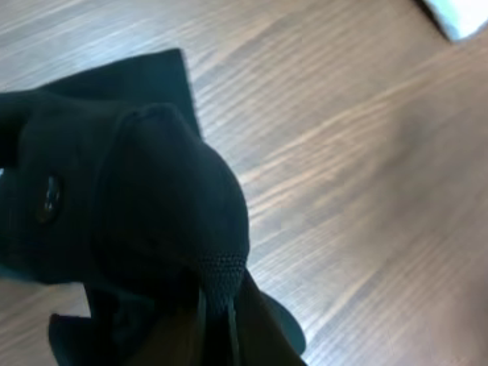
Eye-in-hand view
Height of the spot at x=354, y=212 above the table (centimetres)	0.0
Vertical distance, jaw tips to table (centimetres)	31.0
